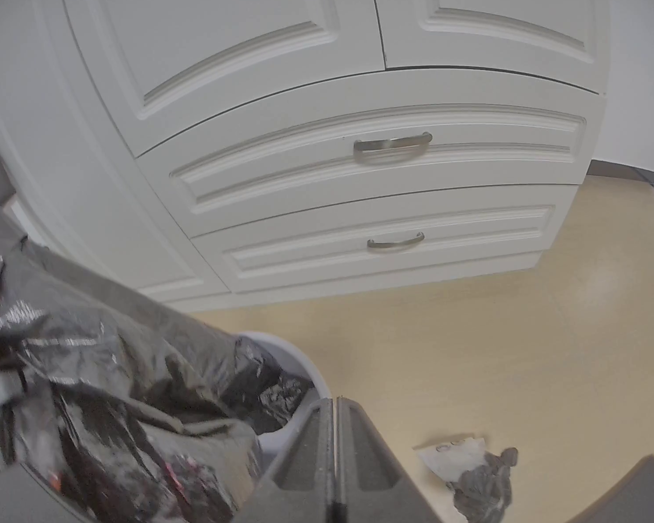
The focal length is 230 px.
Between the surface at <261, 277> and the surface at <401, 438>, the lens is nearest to the surface at <401, 438>.
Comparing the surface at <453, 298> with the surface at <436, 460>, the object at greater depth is the surface at <453, 298>.
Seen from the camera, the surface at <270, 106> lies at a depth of 0.26m.
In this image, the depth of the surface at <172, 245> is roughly 0.43m.
